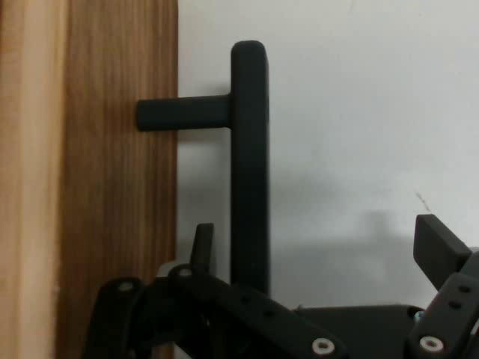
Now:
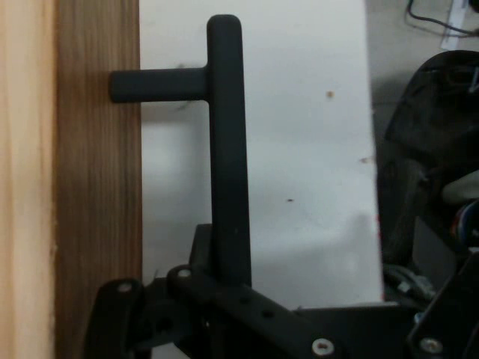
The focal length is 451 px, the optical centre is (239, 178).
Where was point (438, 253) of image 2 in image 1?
moved
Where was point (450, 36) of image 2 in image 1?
out of view
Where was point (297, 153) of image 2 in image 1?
out of view
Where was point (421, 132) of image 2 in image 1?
out of view
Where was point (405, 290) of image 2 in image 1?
out of view
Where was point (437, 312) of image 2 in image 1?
on the gripper
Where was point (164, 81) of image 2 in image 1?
moved
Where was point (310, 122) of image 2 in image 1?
out of view
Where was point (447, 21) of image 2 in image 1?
out of view
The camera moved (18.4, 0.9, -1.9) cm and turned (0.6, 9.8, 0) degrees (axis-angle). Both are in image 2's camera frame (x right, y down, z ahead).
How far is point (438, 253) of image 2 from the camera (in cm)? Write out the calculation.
Match in image 1: it moved, so can't triangulate
Depth by eye: about 15.9 cm
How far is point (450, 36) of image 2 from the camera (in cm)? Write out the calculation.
Match in image 1: out of view, so can't triangulate
Depth by eye: about 75.9 cm
